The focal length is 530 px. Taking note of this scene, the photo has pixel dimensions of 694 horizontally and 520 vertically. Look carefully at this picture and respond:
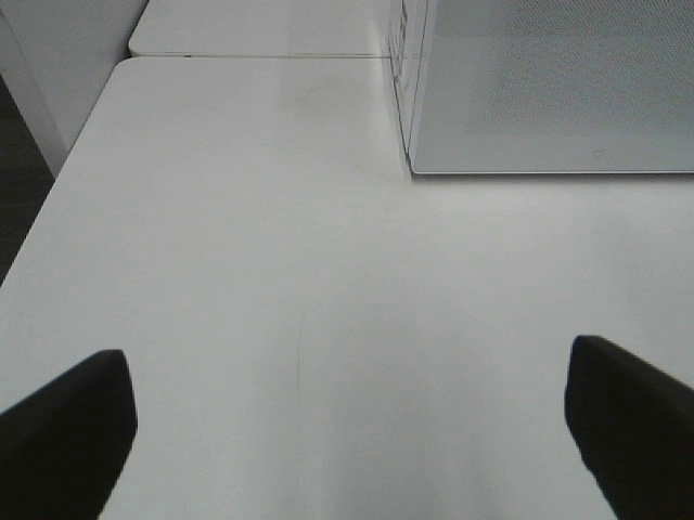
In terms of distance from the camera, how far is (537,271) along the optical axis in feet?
1.535

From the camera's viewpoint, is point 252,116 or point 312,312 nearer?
point 312,312

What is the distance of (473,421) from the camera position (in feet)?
1.236

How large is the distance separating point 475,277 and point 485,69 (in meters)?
0.175

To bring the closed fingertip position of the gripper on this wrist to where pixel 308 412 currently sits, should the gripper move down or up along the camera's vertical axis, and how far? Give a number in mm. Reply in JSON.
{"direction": "down", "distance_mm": 93}

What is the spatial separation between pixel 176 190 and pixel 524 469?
390mm

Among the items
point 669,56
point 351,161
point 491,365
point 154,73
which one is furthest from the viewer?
point 154,73

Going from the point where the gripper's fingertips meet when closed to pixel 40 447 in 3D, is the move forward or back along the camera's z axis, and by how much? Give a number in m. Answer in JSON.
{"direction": "back", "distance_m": 0.033}

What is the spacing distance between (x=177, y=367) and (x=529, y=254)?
312mm

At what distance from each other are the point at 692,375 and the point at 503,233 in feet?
0.595

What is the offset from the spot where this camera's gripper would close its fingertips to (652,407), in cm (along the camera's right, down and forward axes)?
(5.2, -0.3, -3.0)

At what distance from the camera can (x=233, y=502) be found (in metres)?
0.339

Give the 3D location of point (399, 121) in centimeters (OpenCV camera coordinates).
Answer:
(6.2, -13.0, 60.6)

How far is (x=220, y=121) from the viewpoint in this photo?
606mm

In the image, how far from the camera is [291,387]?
1.285 ft

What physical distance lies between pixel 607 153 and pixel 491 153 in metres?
0.112

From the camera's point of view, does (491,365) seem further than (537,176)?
No

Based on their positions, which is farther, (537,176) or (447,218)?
(537,176)

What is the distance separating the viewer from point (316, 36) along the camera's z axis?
2.418 ft

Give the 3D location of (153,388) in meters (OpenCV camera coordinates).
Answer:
(-0.139, 0.110, 0.390)

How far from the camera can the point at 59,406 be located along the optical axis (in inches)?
3.65

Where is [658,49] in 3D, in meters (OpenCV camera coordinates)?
(0.254, -0.152, 0.437)

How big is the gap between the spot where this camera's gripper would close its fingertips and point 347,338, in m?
0.303

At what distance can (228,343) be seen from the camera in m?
0.415

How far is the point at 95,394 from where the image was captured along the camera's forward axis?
104 mm

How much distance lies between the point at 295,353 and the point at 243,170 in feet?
0.730

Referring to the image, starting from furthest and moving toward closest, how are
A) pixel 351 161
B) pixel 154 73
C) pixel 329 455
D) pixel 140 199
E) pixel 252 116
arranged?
1. pixel 154 73
2. pixel 252 116
3. pixel 351 161
4. pixel 140 199
5. pixel 329 455
